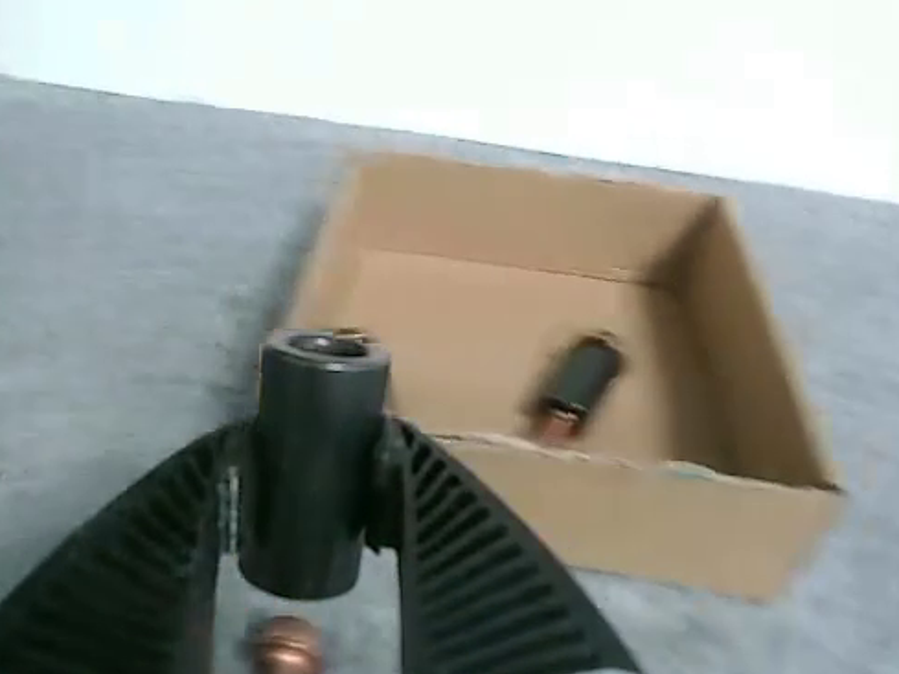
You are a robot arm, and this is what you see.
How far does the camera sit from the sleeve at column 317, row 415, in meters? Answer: 0.117 m or so.
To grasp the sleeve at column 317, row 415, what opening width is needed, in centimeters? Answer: The sleeve at column 317, row 415: about 1.9 cm.
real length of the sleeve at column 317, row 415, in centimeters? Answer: Around 4.0 cm, longest side.
